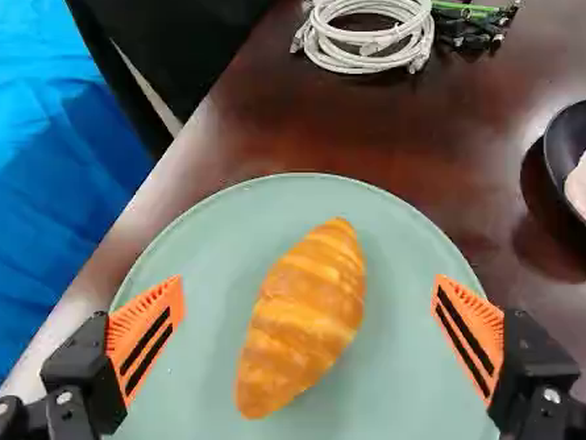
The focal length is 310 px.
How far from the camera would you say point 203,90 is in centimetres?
49.3

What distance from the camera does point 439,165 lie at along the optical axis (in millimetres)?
303

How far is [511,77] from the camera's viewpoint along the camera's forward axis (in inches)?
14.91

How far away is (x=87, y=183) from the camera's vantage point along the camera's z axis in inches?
32.98

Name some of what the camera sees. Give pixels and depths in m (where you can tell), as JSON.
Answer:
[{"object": "coiled cable", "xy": [366, 29]}, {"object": "black plate", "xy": [584, 227], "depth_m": 0.254}, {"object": "dark table", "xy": [253, 102], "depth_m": 0.375}, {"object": "croissant", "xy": [303, 318], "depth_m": 0.183}]

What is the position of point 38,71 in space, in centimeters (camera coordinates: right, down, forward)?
(-67.1, -39.2, 83.9)

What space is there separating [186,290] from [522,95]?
0.422 meters

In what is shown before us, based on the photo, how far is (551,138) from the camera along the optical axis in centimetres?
29.8

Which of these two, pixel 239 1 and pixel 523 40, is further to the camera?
pixel 239 1

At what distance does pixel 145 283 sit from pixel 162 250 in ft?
0.090

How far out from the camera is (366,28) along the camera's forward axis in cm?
47.0

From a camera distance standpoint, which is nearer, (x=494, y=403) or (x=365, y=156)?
(x=494, y=403)

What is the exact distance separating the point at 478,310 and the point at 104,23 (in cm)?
47.9

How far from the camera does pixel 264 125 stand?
35.1cm

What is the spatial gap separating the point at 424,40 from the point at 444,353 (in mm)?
380

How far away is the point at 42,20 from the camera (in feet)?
3.352

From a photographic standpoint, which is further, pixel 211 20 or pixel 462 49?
pixel 211 20

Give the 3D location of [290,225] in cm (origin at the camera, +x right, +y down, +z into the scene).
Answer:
(-0.2, 0.5, 26.3)
